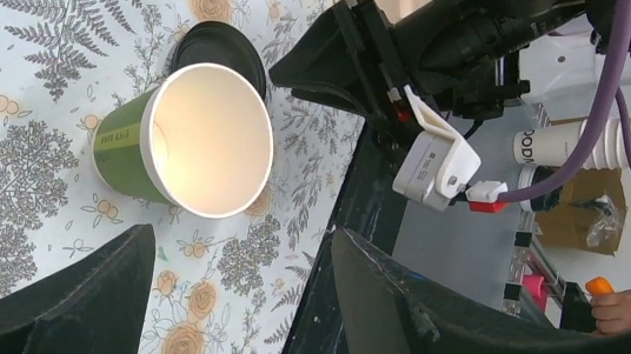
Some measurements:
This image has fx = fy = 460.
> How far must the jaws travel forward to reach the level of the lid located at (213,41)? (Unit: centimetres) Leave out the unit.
26
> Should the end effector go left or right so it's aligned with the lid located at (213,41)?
left
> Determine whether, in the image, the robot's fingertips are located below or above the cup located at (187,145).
below
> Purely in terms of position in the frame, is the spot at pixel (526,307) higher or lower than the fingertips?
lower
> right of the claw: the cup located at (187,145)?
nope
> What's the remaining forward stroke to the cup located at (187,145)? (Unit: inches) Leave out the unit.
6
